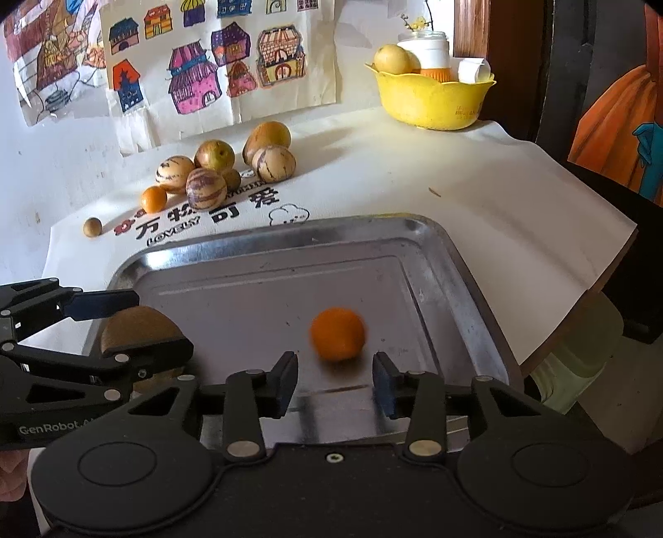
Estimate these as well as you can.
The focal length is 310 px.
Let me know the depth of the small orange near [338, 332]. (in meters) around 0.175m
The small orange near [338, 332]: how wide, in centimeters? around 3.4cm
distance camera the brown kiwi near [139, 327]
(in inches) around 6.3in
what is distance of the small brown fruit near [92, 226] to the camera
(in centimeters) around 30.1cm
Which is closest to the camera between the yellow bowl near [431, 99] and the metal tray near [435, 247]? the metal tray
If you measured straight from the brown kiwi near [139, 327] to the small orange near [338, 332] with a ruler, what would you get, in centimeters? around 12.2cm
